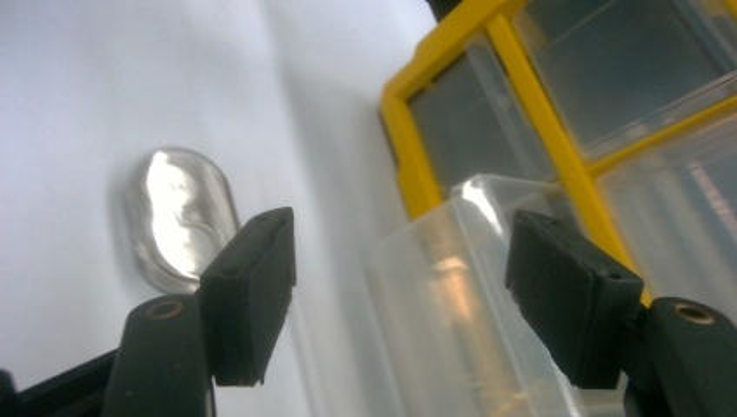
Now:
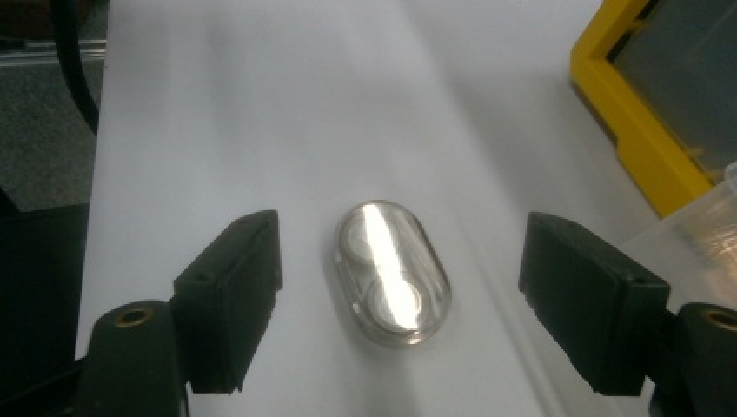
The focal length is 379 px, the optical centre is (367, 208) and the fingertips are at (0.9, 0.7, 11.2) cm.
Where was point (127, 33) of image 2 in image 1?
out of view
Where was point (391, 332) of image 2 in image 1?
[176, 276]
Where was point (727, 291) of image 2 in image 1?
[445, 300]
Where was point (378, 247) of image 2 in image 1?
[179, 194]
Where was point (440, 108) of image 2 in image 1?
[268, 89]
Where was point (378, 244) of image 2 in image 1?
[179, 191]
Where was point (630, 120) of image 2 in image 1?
[410, 153]
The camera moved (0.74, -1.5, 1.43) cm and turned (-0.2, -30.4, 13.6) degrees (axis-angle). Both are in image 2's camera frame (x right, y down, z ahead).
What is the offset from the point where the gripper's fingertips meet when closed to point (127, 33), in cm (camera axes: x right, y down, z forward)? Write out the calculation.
In image 1: out of view, so can't triangulate
Estimated depth: about 22.8 cm
Right of the camera: about -14.6 cm
Down from the camera: about -10.6 cm
Offset = (right, down, depth) - fingertips = (-14.6, -10.6, 22.8) - (0.9, 0.7, 11.2) = (-15.5, -11.3, 11.6) cm
Would closing now pinch that exact spot? no
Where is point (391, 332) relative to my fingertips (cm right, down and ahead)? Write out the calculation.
In image 1: (176, 276)
Lens distortion: small
Without the rotation = (176, 276) rotated by (0.2, 30.4, -13.6) degrees = (408, 284)
Disparity in y = 284 - 332 = -48 px
Pixels from centre = 284 - 208 = 76 px
Depth = (focal length * move down - pixels from centre * move ahead) / disparity = (379 * (-1.5) - 76 * 1.43) / (-48) = (-568.5 - 108.68) / (-48) = -677.18 / (-48) = 14.1 cm
Right of the camera = (x - centre x) * depth / focal length = (391 - 367) * 14.1 / 379 = 0.9 cm
Down from the camera = (y - centre y) * depth / focal length = (332 - 208) * 14.1 / 379 = 4.6 cm
Offset = (right, down, depth) - fingertips = (0.9, 4.6, 14.1) - (0.9, 0.7, 11.2) = (0.0, 3.9, 2.9) cm
Would closing now pinch that exact spot? no
